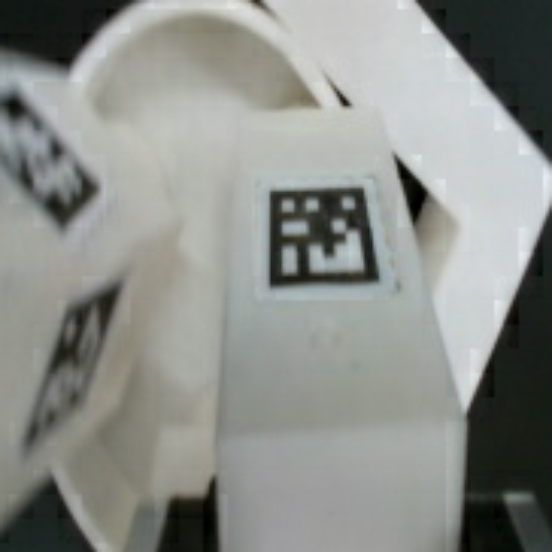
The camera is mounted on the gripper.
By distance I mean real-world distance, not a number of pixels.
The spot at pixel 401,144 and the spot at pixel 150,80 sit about 2.9 in from each other.
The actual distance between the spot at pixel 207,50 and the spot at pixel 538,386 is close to 5.1 in.
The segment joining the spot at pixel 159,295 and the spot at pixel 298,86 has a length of 2.3 in.
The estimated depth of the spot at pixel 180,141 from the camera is 5.8 in.
